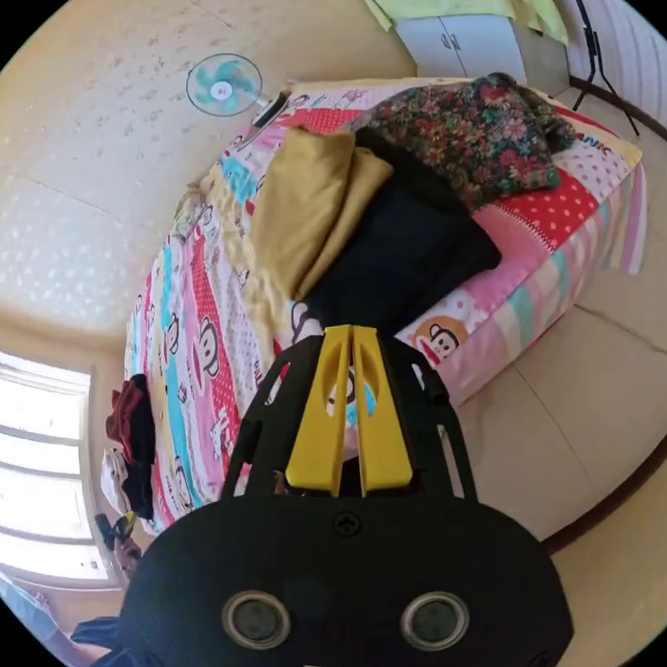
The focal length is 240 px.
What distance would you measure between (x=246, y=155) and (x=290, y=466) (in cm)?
113.7

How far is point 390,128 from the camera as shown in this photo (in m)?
0.31

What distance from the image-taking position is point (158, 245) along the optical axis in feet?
4.17

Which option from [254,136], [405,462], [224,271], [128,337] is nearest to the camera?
[405,462]

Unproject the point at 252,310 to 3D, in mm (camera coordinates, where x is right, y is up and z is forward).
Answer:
(-163, 46, 476)

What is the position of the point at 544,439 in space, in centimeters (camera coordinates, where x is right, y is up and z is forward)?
(63.9, -32.4, 52.6)

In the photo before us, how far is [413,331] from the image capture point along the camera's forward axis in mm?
256

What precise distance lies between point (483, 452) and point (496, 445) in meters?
0.05

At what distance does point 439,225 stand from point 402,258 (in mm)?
47

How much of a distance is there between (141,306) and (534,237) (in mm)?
1803

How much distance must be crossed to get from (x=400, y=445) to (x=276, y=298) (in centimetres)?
40.6

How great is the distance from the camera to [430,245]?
0.20 metres

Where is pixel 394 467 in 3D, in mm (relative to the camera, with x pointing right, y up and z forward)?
(17, -37, 61)

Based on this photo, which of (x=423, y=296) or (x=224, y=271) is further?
(x=224, y=271)

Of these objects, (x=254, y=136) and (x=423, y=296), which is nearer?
(x=423, y=296)

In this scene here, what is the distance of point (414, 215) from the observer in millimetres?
213

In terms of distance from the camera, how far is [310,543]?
40 mm

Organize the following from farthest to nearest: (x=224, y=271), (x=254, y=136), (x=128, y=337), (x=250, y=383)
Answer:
(x=128, y=337) > (x=254, y=136) > (x=224, y=271) > (x=250, y=383)

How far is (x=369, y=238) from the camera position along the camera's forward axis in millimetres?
241

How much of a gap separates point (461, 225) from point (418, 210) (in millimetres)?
44

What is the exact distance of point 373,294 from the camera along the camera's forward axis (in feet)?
0.81

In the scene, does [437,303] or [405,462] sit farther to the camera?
[437,303]

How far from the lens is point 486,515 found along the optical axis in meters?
0.04
